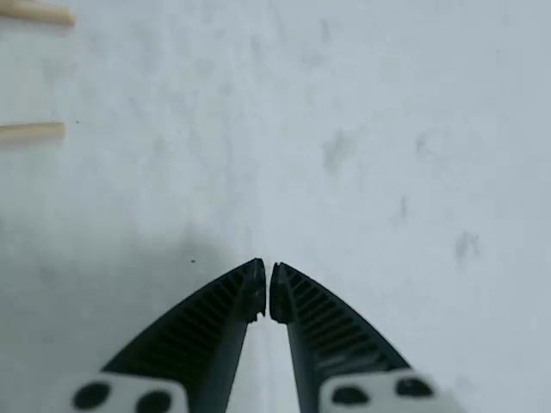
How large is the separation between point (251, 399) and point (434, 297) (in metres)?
0.105

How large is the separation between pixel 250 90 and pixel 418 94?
97mm

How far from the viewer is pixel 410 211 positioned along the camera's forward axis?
0.204m

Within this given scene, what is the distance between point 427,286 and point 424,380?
131 mm

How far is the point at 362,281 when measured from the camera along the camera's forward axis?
18.8 cm

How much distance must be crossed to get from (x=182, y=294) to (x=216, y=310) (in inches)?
2.16

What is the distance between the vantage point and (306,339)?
9.5 cm

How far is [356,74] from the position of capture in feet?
0.661

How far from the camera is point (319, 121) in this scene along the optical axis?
7.48 inches

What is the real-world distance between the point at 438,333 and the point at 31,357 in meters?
0.180

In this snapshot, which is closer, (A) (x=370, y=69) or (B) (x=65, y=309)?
(B) (x=65, y=309)

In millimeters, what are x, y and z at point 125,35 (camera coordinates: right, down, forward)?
(-66, -71, 161)

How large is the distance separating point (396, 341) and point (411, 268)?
0.037 metres

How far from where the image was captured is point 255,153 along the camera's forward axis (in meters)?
0.175

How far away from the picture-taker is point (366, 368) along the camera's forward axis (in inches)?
3.37

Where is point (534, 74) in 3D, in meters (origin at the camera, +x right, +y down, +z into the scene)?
(0.160, -0.085, 0.250)

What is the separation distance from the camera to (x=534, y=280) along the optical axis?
0.229m

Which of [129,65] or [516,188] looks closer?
[129,65]

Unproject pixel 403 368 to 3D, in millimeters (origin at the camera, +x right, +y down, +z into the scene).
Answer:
(26, 35, 85)

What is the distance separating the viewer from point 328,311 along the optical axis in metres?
0.106
